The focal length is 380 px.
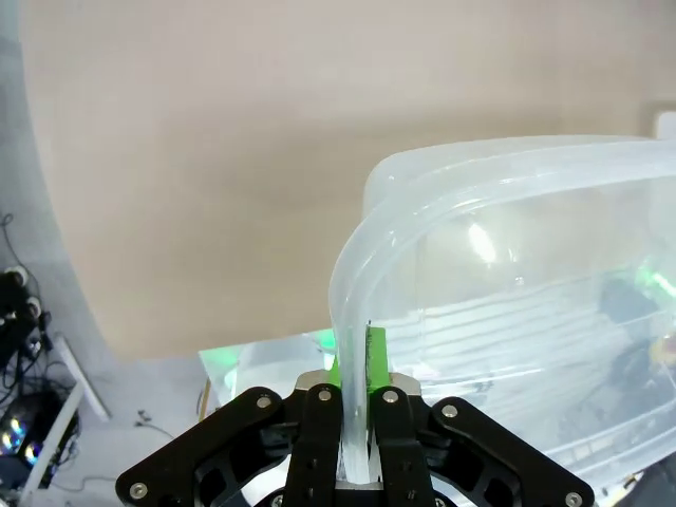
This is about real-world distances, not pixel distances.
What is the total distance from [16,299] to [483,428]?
1629 mm

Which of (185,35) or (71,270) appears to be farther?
(71,270)

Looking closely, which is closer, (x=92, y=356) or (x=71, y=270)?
(x=71, y=270)

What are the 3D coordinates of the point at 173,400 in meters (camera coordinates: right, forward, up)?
(-0.732, 1.525, -0.633)

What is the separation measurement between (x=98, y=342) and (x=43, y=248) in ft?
1.50

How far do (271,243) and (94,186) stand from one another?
0.612 feet

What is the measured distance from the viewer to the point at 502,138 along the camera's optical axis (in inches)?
13.45

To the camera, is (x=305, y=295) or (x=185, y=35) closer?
(x=185, y=35)

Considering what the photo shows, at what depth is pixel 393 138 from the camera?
0.33 metres

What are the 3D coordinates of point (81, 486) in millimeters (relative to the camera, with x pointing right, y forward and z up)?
(-1635, 1736, -1453)

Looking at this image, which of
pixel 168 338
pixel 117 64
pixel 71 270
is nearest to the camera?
pixel 117 64

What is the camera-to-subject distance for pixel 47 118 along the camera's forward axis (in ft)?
0.91

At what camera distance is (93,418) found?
1.53 meters

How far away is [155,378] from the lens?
4.811ft

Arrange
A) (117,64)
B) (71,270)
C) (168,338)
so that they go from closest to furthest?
(117,64) < (168,338) < (71,270)

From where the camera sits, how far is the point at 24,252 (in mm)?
1161

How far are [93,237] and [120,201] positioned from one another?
53mm

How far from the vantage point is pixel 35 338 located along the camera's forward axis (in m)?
1.24

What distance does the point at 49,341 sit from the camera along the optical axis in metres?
1.32

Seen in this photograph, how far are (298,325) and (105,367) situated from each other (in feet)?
4.81

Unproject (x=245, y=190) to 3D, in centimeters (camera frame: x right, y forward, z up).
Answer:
(-8.3, 33.6, 6.2)

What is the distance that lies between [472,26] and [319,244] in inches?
10.14

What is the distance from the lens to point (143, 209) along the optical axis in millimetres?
330
